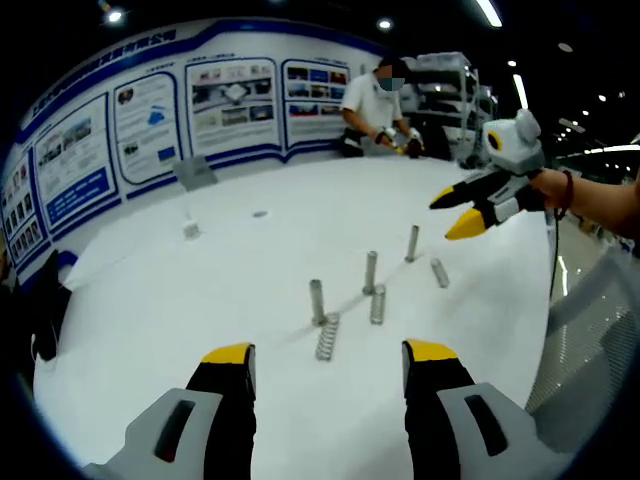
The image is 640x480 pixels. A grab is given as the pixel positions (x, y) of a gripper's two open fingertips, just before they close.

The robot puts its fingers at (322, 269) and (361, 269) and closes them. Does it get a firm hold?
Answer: No

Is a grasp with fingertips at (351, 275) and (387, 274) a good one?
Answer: Yes

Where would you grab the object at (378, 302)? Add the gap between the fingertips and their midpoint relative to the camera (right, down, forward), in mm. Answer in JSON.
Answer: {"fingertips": [[358, 279], [383, 277]], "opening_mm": 30, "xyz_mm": [55, 39, 244]}

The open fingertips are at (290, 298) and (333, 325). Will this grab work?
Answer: Yes

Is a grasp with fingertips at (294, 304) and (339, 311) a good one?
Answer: Yes

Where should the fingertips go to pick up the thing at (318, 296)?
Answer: [[301, 318], [341, 306]]

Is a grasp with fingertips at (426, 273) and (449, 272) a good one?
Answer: Yes

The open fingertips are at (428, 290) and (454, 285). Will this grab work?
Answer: No

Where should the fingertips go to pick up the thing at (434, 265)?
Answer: [[427, 273], [448, 272]]

